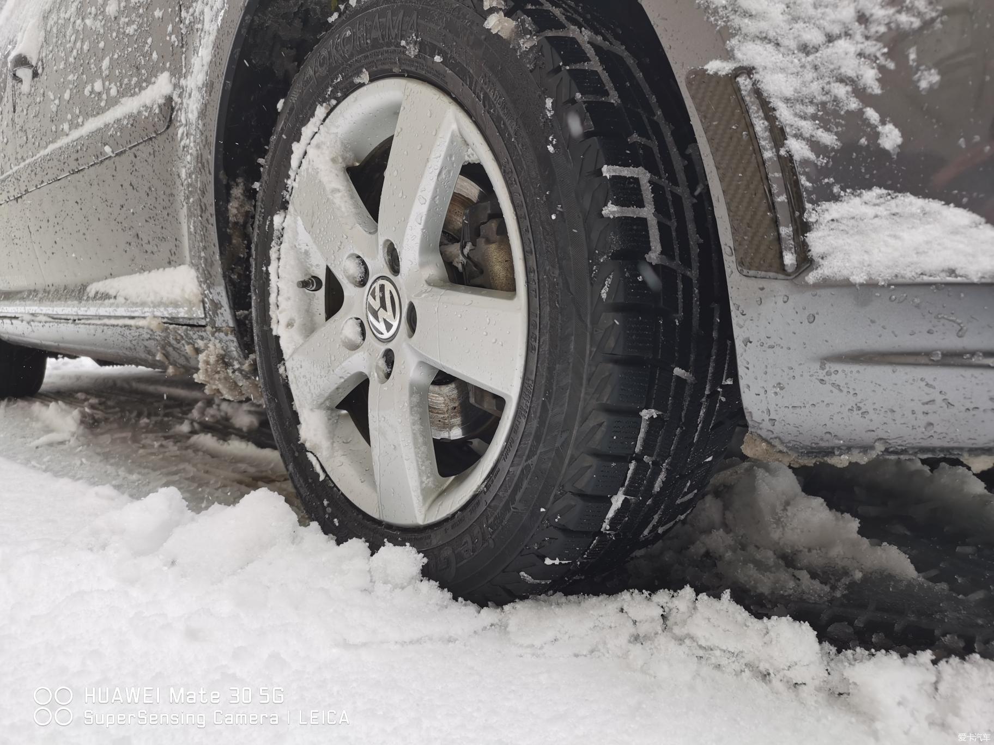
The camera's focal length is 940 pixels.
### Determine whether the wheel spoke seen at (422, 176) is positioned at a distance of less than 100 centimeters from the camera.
yes

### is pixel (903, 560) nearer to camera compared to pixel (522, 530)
no

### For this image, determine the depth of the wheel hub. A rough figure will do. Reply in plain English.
I'd estimate 93 centimeters.

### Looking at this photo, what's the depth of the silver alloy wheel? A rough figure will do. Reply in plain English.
That's 92 centimeters.

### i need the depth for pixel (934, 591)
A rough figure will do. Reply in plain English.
Somewhere near 88 centimeters.

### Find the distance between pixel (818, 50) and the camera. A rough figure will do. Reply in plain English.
The depth is 62 centimeters.

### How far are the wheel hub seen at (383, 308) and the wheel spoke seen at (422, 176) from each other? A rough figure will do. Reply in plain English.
Around 14 centimeters.

